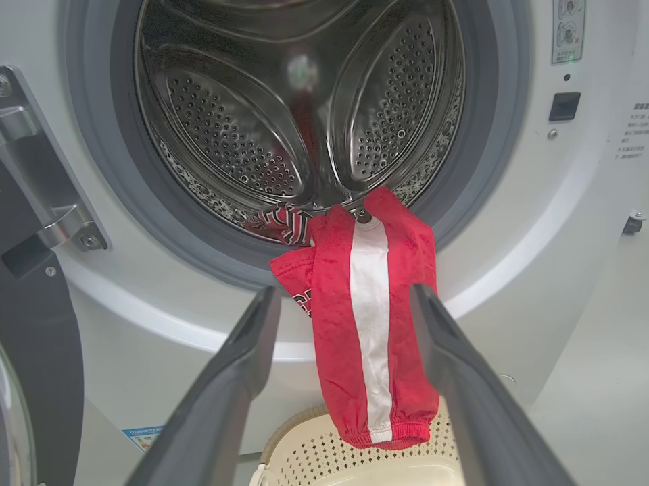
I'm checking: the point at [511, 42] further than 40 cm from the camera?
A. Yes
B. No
B
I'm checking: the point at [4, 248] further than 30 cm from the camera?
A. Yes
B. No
B
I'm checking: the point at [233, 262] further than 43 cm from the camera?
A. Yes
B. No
B
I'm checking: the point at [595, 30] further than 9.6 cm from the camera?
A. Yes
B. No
A
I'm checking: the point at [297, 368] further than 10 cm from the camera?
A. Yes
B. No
A
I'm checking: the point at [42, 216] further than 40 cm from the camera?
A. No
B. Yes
A
